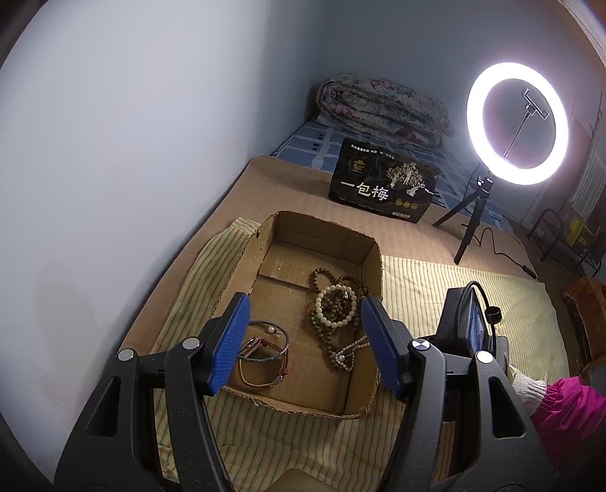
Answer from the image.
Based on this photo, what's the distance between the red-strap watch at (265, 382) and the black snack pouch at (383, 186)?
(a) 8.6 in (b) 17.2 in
b
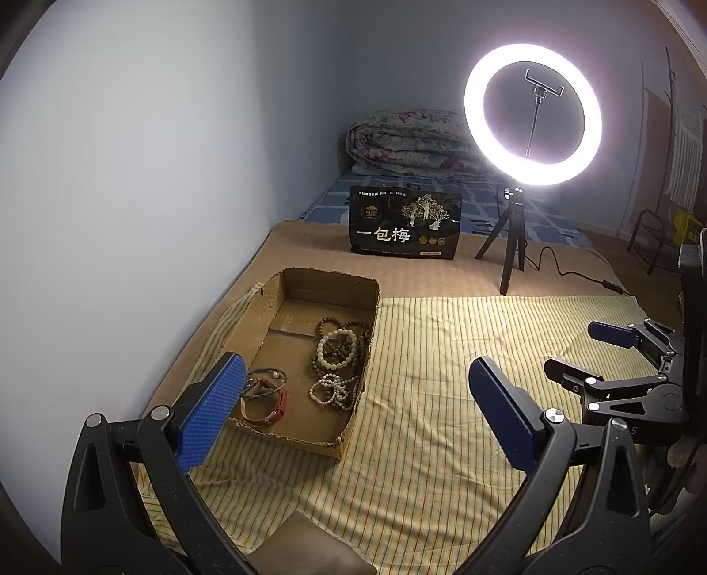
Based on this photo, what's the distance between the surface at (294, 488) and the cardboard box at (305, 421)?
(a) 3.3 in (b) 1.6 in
a
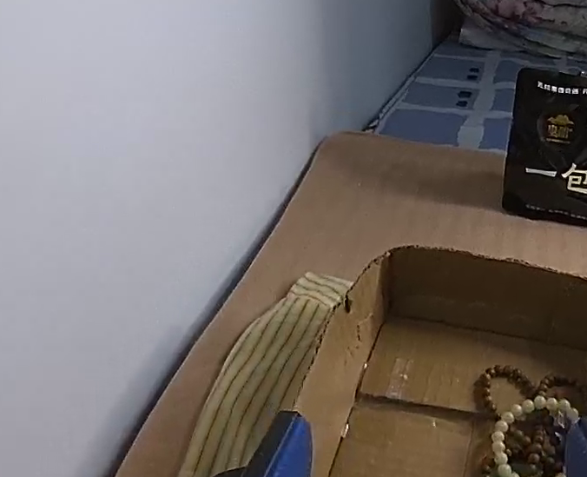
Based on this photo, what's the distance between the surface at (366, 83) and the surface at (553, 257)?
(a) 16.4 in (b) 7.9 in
a
